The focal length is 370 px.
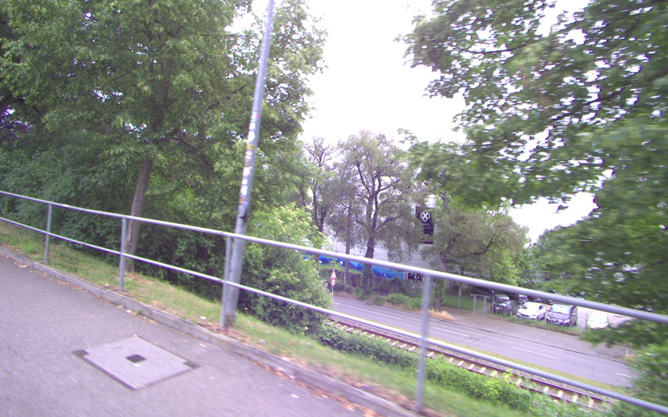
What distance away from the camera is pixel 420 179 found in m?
4.62

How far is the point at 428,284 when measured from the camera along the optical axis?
4673 cm

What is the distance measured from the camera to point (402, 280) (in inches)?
1649

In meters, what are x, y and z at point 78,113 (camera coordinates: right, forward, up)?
(-4.32, 6.39, 1.54)

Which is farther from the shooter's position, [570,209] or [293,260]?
[293,260]

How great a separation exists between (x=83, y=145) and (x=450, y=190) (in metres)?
8.46

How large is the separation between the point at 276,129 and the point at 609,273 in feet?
17.1

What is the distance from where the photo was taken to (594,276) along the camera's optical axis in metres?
3.19

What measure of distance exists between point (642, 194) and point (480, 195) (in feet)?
6.21

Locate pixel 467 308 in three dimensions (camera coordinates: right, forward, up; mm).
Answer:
(13438, 36563, -9727)

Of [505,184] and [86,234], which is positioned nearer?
[505,184]

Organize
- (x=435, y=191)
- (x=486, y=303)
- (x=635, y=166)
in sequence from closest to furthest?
(x=635, y=166) → (x=435, y=191) → (x=486, y=303)

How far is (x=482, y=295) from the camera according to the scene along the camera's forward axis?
43.6 meters

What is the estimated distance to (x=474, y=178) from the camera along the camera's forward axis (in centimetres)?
452

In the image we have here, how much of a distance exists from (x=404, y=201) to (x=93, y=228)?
110 feet

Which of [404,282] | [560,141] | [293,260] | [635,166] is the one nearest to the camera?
[635,166]

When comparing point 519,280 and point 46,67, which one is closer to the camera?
point 46,67

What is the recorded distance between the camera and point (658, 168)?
90.4 inches

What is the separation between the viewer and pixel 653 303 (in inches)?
147

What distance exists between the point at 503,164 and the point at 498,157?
0.16 meters

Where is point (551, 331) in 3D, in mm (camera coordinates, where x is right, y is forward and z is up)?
(18815, 31085, -10218)

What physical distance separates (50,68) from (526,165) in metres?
7.41

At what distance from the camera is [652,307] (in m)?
3.64
